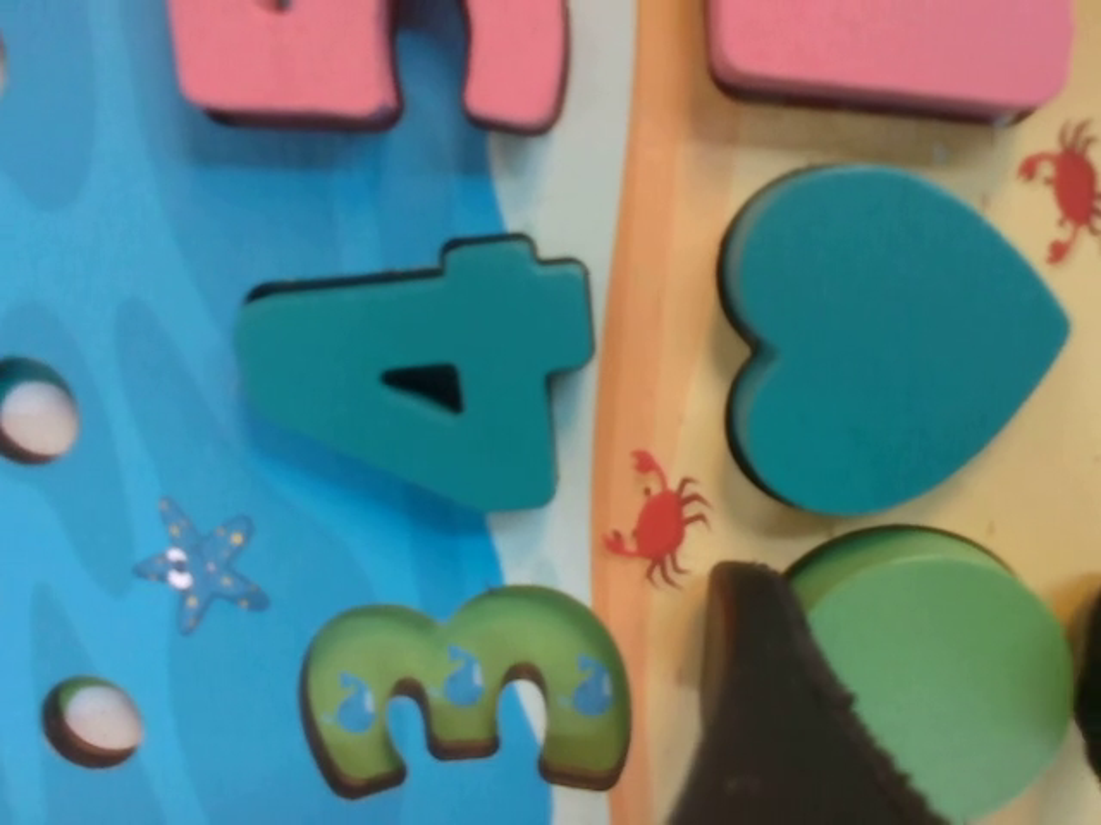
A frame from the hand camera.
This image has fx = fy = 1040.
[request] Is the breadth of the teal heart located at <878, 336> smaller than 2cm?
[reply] no
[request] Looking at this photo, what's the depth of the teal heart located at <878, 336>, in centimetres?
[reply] The depth of the teal heart located at <878, 336> is 11.1cm.
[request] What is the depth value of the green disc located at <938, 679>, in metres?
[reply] The green disc located at <938, 679> has a depth from the camera of 0.118m.
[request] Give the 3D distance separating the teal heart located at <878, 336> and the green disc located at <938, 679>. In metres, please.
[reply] The direct distance between the teal heart located at <878, 336> and the green disc located at <938, 679> works out to 0.040m.
